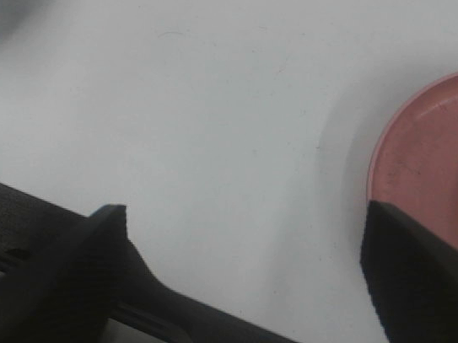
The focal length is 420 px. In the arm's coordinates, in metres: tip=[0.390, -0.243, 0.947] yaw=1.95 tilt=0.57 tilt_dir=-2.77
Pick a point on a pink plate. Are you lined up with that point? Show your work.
Pink plate: pixel (441, 151)
Where the gripper would land: (236, 219)
Error right in the image ≈ 0.157 m
Error up in the image ≈ 0.053 m
Image right, in the arm's axes = (cos(yaw), sin(yaw)) = (cos(1.95), sin(1.95)) = (-0.370, 0.929)
Image up, in the arm's axes = (-sin(yaw), cos(yaw)) = (-0.929, -0.370)
Move = error right × image right + error up × image up = 0.157 × (-0.370, 0.929) + 0.053 × (-0.929, -0.370) = (-0.107, 0.126) m
Target = tip + move = (0.390, -0.243) + (-0.107, 0.126) = (0.283, -0.117) m
Length of the move = √((-0.107)² + 0.126²) = 0.165 m
Lined up (within 0.02 m)? 0.165 ≥ 0.02, so no
